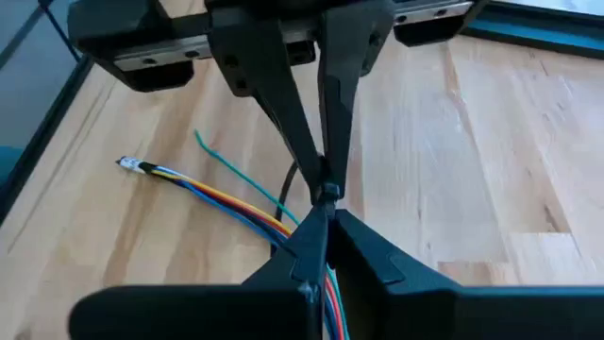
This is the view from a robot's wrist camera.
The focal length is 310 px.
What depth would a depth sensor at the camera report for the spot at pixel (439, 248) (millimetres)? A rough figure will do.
194
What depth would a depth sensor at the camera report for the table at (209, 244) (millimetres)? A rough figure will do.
209
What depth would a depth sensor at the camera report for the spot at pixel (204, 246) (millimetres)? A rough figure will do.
208
